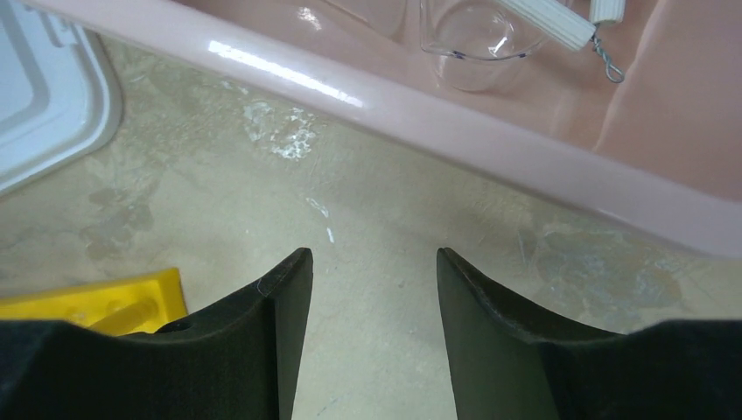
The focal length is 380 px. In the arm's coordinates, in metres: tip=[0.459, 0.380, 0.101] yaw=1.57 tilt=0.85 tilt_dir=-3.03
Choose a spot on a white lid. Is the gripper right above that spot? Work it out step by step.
White lid: at (60, 95)
Going straight down, the gripper lands at: (391, 234)
Offset right in the image ≈ -0.203 m
Offset up in the image ≈ 0.084 m
Image right, in the arm's axes = (cos(yaw), sin(yaw)) = (cos(1.57), sin(1.57)) = (0.001, 1.000)
Image up, in the arm's axes = (-sin(yaw), cos(yaw)) = (-1.000, 0.001)
Move = offset right × image right + offset up × image up = -0.203 × (0.001, 1.000) + 0.084 × (-1.000, 0.001) = (-0.084, -0.203) m
Goal = tip + move = (0.459, 0.380) + (-0.084, -0.203) = (0.375, 0.177) m
Distance to move = √((-0.084)² + (-0.203)²) = 0.220 m
Lined up (within 0.02 m)? 0.220 ≥ 0.02, so no
